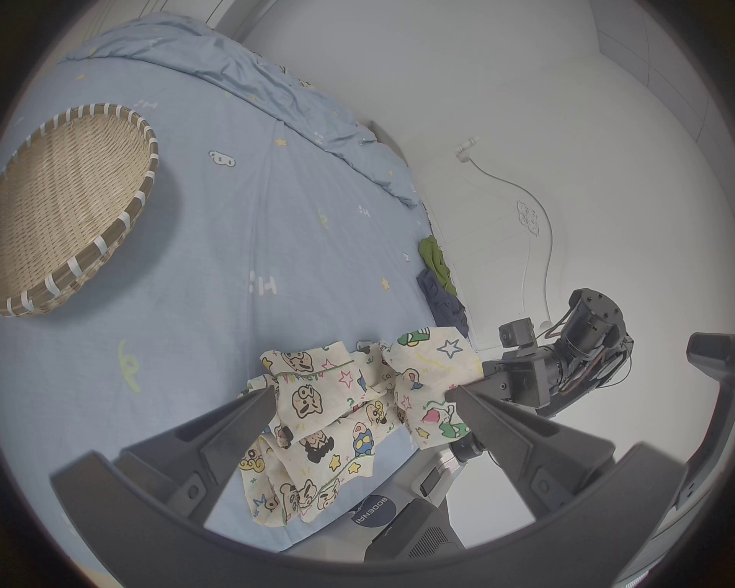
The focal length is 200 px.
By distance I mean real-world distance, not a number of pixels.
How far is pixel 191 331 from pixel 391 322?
0.41 metres

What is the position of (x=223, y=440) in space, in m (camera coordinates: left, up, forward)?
(0.046, -0.047, 0.046)

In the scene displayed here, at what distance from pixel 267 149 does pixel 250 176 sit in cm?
11.7

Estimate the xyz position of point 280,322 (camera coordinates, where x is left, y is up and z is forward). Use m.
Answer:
(0.124, -0.040, 0.270)

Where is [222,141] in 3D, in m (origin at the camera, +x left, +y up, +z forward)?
(0.278, 0.293, 0.267)

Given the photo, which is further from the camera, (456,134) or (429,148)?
(429,148)

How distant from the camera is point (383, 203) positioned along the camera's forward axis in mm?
735

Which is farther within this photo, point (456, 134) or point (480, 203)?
point (456, 134)

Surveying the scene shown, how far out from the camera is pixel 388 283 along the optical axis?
0.54 m

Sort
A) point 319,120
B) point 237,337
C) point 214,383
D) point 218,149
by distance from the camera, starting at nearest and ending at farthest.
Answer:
point 214,383 < point 237,337 < point 218,149 < point 319,120

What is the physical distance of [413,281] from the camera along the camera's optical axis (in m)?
0.69

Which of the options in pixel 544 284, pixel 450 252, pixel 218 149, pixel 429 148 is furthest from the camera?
pixel 429 148

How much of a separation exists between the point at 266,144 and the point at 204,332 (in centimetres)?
42.0

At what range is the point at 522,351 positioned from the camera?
188 millimetres

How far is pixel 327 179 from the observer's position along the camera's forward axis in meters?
0.50

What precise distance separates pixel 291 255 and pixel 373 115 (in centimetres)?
166.6

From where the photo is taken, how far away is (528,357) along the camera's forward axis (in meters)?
0.17

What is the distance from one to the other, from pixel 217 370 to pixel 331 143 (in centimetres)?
68.6

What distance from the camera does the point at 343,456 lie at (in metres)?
0.23

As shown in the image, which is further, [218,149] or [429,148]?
[429,148]

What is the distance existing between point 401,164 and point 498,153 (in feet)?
2.28

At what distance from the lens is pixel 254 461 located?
15.7 centimetres

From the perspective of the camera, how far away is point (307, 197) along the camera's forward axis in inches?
15.97
